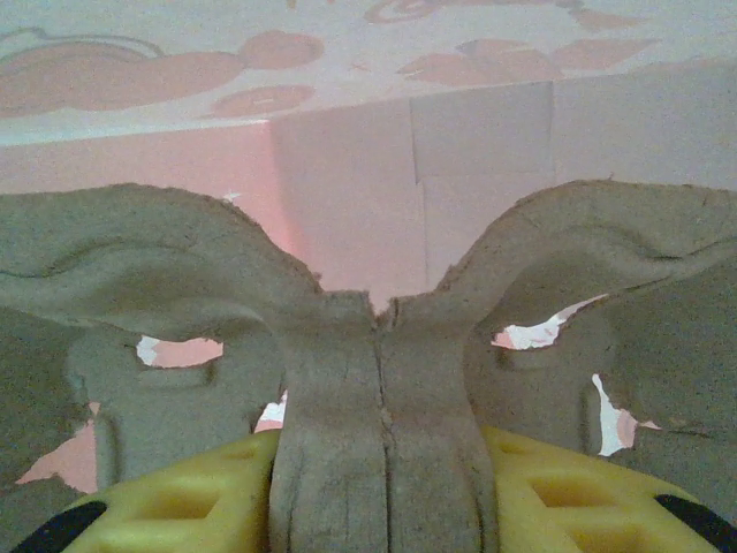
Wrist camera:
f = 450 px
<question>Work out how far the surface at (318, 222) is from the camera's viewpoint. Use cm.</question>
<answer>23.5 centimeters.</answer>
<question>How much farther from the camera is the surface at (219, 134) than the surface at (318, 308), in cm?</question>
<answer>16.2 centimeters.</answer>
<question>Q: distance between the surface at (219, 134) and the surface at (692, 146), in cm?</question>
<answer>21.8 centimeters.</answer>
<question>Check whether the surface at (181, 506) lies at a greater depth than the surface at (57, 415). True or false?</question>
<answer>False.</answer>
